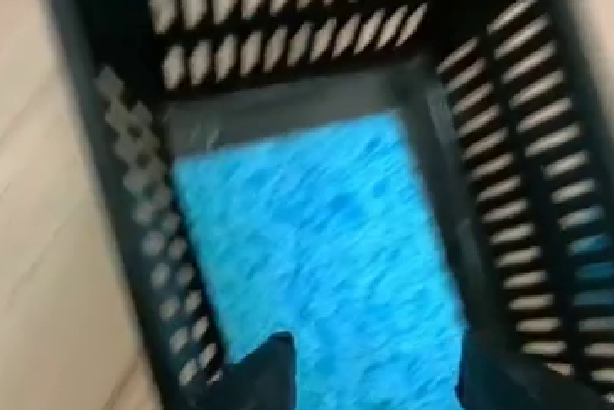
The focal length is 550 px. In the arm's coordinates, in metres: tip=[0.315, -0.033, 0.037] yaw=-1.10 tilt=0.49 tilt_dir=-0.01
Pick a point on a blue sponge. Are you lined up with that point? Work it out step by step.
Blue sponge: pixel (326, 279)
Going straight down, the gripper lands at: (343, 342)
Error right in the image ≈ -0.004 m
Error up in the image ≈ 0.016 m
Image right, in the arm's axes = (cos(yaw), sin(yaw)) = (cos(-1.10), sin(-1.10)) = (0.454, -0.891)
Image up, in the arm's axes = (-sin(yaw), cos(yaw)) = (0.891, 0.454)
Move = error right * image right + error up * image up = -0.004 * (0.454, -0.891) + 0.016 * (0.891, 0.454) = (0.012, 0.011) m
New position = tip + move = (0.315, -0.033) + (0.012, 0.011) = (0.327, -0.022) m
Length of the move = sqrt(0.012^2 + 0.011^2) = 0.016 m
Lined up (within 0.02 m)? 0.016 < 0.02, so yes
